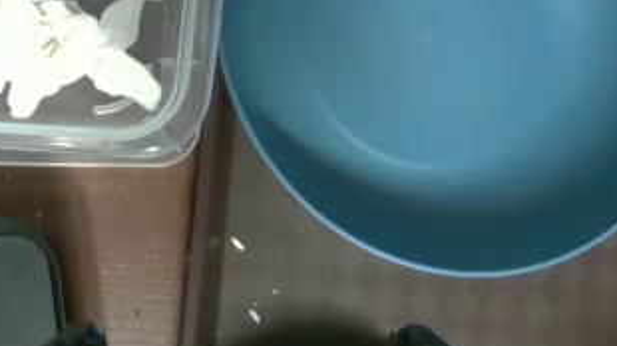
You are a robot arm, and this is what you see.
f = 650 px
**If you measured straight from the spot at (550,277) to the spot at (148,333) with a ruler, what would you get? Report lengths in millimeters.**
184mm

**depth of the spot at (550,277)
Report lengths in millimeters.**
313mm

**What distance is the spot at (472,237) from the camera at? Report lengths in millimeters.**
275mm

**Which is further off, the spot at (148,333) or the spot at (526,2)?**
the spot at (526,2)

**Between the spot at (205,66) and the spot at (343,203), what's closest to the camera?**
the spot at (205,66)

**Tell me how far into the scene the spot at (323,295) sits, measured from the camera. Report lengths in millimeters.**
287mm

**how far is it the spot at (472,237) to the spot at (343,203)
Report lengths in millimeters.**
56mm

